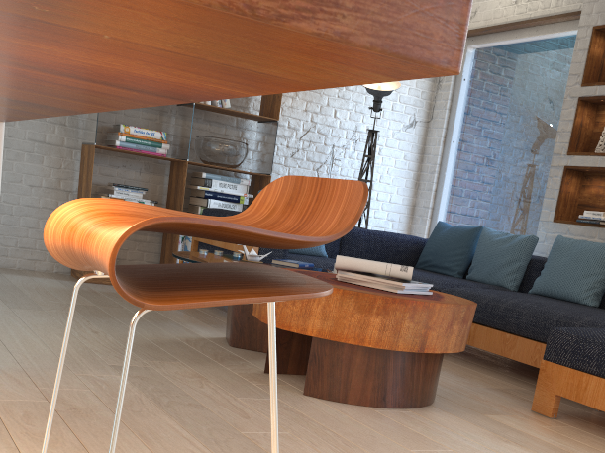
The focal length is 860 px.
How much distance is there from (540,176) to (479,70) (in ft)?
4.11

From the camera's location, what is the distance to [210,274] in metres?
1.28

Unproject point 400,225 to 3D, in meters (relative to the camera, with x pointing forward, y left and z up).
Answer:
(7.72, -0.86, 0.01)

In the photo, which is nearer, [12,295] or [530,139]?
[12,295]

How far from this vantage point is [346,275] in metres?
3.61

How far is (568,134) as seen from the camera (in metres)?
5.96

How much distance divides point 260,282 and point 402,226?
21.5 feet

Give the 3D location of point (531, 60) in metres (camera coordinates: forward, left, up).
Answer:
(6.83, -1.72, 1.21)

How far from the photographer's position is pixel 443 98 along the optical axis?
7.61 metres

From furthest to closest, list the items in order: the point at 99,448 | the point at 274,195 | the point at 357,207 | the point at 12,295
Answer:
1. the point at 12,295
2. the point at 99,448
3. the point at 274,195
4. the point at 357,207

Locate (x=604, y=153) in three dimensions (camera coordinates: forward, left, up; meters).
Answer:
(5.65, -1.92, 0.45)

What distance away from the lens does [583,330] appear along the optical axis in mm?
3631

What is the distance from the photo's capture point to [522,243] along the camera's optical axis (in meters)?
5.65

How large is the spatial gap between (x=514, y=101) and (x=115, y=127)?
300 cm

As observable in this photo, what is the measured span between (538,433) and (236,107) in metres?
4.27

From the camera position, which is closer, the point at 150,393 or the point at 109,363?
the point at 150,393

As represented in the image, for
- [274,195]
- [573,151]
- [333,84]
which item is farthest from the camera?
[573,151]

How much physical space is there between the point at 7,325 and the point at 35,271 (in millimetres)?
2427

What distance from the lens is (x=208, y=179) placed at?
257 inches

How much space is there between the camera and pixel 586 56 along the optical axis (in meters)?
5.94

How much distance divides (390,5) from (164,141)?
5715mm

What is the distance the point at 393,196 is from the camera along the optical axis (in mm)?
7659

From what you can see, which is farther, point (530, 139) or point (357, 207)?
point (530, 139)
